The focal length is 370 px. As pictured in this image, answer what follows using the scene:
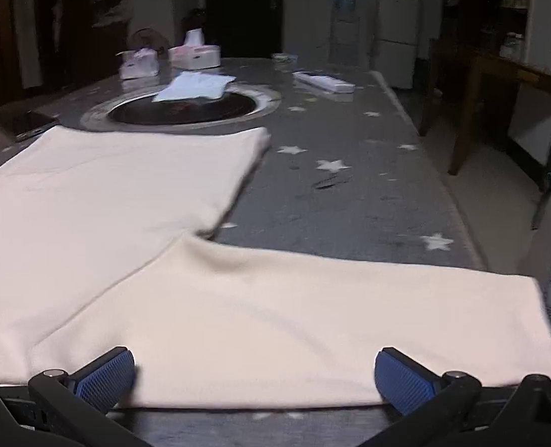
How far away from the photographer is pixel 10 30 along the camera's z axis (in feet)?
11.720

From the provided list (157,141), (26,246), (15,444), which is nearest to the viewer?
(15,444)

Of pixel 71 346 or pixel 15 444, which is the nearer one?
pixel 15 444

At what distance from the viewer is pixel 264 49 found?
4.567 meters

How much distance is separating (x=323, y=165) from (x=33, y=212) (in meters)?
0.260

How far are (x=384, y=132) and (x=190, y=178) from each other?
277mm

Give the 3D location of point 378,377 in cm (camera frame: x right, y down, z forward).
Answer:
(4.0, 5.7, 12.9)

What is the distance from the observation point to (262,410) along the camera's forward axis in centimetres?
13.8

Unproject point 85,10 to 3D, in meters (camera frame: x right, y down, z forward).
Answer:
(-1.862, -2.233, 2.989)

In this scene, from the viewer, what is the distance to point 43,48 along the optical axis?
376.3 cm

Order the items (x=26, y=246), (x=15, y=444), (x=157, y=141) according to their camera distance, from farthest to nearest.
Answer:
1. (x=157, y=141)
2. (x=26, y=246)
3. (x=15, y=444)

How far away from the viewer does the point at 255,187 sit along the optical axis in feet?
1.002

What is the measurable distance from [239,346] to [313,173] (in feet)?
0.680

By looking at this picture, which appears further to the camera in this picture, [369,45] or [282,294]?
[369,45]

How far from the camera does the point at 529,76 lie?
167.0 centimetres

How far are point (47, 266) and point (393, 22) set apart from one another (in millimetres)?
4607

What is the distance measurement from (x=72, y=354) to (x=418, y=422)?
13.9 centimetres

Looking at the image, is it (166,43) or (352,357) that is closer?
(352,357)

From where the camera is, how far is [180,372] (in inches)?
5.76

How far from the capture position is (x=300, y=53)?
4525 millimetres

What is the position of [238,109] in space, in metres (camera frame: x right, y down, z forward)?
(-0.053, -0.169, 0.530)

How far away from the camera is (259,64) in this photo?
92.9 cm

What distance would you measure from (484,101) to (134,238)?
364.0 centimetres
